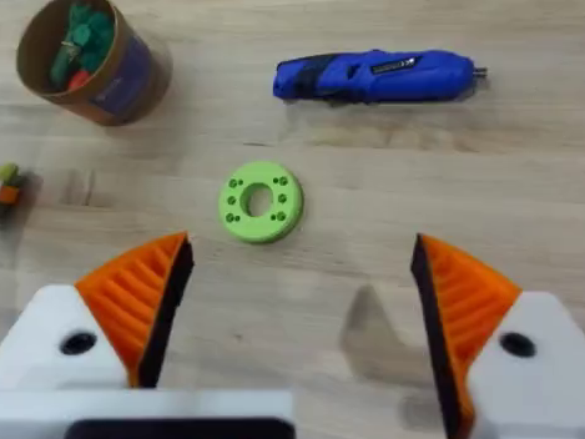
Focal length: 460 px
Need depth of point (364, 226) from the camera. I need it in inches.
18

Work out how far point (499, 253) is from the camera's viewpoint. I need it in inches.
17

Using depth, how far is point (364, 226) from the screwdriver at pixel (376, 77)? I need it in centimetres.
15

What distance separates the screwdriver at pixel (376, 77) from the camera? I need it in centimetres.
46

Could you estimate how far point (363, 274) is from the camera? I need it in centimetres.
45

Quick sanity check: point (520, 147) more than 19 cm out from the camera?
yes

